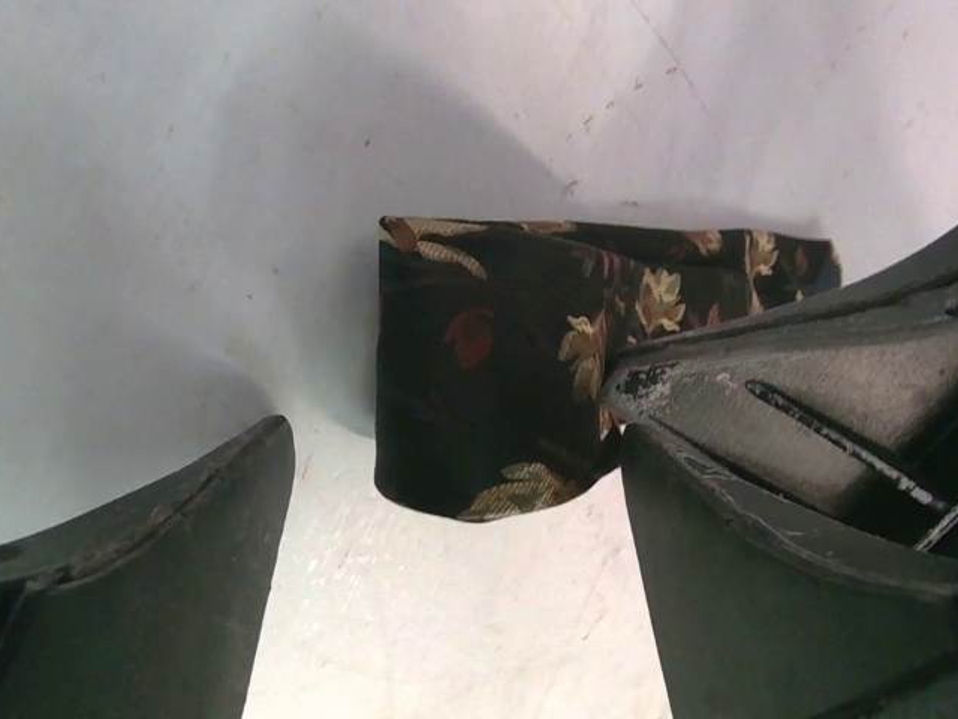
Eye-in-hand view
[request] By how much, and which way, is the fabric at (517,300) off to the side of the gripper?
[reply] 13 mm right, more or less.
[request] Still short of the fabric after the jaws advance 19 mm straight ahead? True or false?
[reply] false
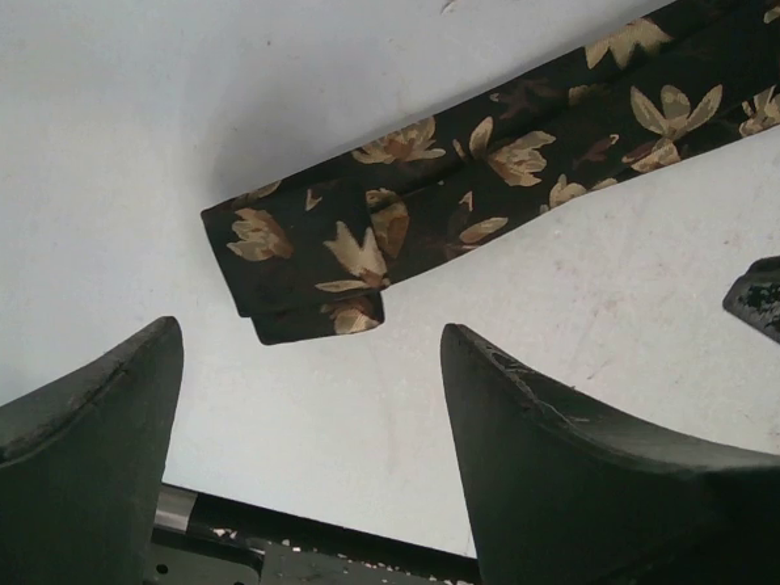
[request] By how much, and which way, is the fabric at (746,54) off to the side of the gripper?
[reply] 165 mm right, more or less.
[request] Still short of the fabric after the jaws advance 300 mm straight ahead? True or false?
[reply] false
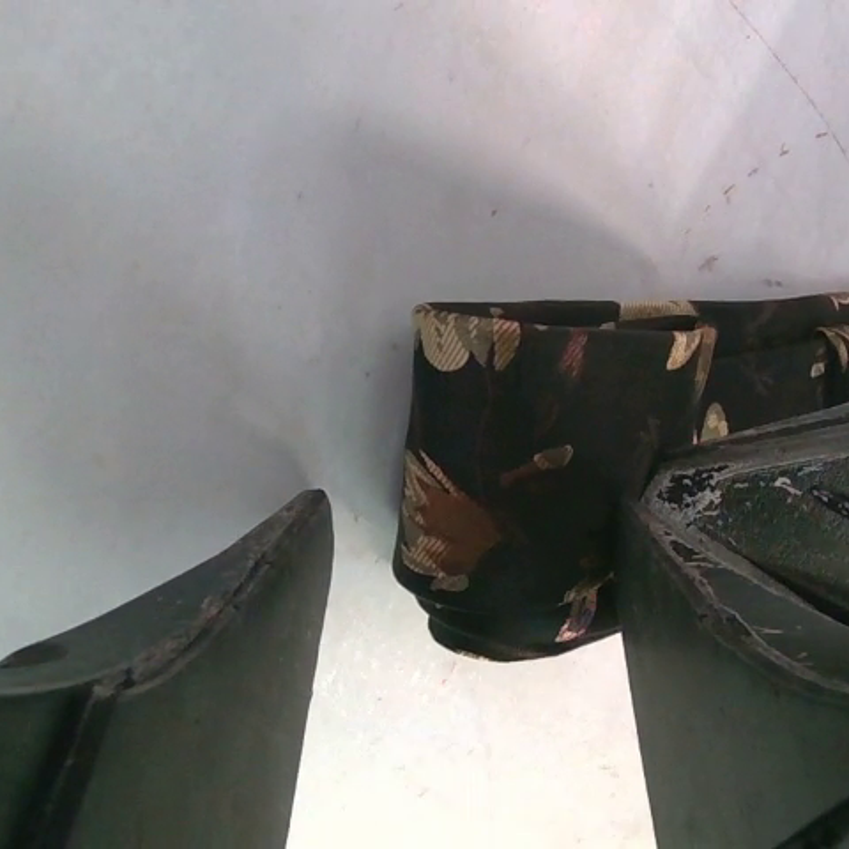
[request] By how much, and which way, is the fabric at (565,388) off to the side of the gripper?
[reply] 17 mm right, more or less.
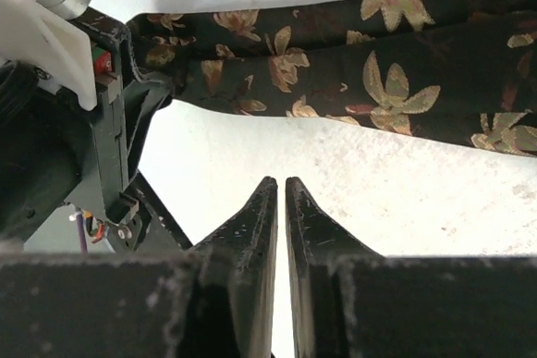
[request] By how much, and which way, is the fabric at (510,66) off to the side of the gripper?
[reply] 77 mm right, more or less.
